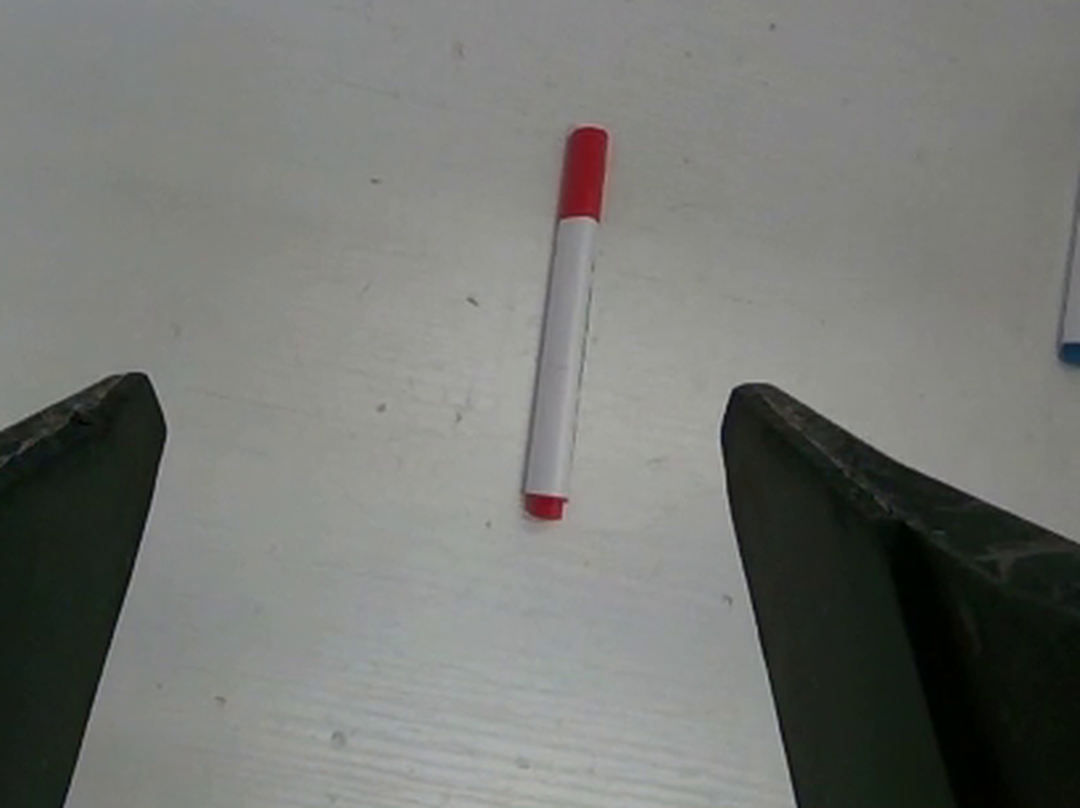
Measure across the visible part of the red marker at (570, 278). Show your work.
True size ≈ 12.3 cm
Edge pixels: (542, 519), (589, 128)
Apparent size = √((589 − 542)² + (519 − 128)²) = 394 px
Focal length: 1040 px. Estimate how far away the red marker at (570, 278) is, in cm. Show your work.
Distance = focal length × true size ÷ apparent size = 1040 × 12.3 ÷ 394 = 32.5 cm
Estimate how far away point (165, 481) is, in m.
0.293
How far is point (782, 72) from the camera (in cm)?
35.8
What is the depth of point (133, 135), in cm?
30.9
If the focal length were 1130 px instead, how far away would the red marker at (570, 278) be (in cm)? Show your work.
Distance = focal length × true size ÷ apparent size = 1130 × 12.3 ÷ 394 = 35.3 cm
